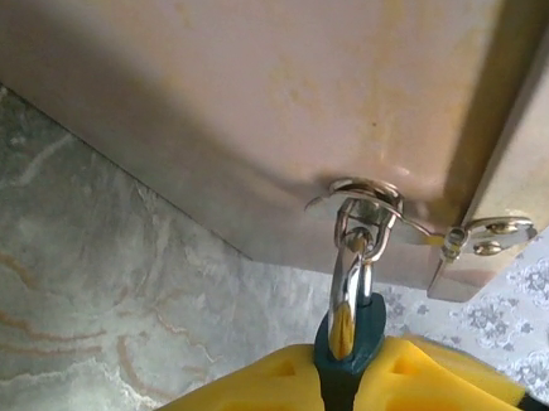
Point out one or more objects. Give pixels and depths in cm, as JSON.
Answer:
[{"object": "hasp", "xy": [355, 196], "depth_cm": 8.0}]

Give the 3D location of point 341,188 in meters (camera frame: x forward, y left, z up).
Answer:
(0.081, -0.011, 0.003)

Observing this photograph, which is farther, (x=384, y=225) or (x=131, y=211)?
(x=131, y=211)

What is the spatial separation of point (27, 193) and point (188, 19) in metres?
0.049

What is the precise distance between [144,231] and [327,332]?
56 mm

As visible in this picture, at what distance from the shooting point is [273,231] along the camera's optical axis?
0.416 feet

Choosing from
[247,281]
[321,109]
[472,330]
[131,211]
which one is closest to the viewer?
[321,109]

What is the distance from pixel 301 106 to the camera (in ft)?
0.209

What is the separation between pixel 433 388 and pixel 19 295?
0.229ft

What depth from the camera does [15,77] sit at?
0.250ft

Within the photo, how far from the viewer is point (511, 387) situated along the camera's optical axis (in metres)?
0.139

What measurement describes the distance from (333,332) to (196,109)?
42 millimetres

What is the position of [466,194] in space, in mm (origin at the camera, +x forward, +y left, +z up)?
(74, -30, 2)

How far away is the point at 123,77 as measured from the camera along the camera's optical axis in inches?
2.71

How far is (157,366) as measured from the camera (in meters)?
0.140

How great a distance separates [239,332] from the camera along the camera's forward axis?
0.657 ft

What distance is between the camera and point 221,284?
0.175 meters

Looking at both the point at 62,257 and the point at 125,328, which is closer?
the point at 62,257
